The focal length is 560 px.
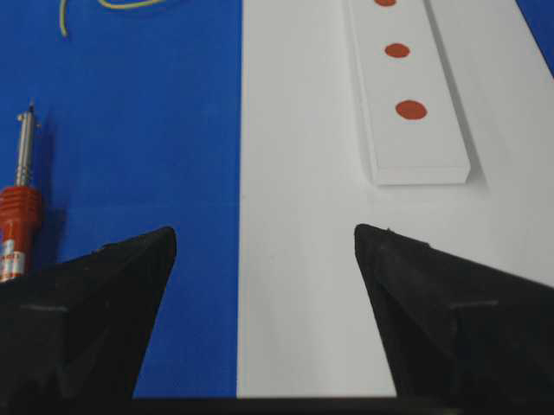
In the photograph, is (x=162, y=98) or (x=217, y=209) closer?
(x=217, y=209)

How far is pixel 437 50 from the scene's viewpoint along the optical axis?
15.19 inches

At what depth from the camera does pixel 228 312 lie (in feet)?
1.00

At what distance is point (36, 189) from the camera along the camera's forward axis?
0.34 m

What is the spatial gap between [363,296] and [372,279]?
6.29 inches

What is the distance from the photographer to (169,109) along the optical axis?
39.8 cm

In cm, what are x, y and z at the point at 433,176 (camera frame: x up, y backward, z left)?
(2.3, -33.2, -9.4)

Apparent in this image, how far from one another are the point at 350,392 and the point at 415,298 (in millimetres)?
176

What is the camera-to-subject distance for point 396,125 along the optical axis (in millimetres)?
346

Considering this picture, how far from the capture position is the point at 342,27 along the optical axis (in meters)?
0.44

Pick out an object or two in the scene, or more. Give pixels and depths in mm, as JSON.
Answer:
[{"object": "soldering iron", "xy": [20, 203], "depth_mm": 323}]

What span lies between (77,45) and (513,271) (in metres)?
0.36

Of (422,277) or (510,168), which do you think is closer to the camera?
(422,277)

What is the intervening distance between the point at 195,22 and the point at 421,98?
8.10 inches

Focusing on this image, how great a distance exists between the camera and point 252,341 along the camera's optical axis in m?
0.29

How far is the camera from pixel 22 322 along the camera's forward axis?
79 millimetres

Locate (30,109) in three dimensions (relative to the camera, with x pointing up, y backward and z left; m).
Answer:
(0.073, -0.385, 0.166)

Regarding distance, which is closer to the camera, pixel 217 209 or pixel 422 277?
pixel 422 277
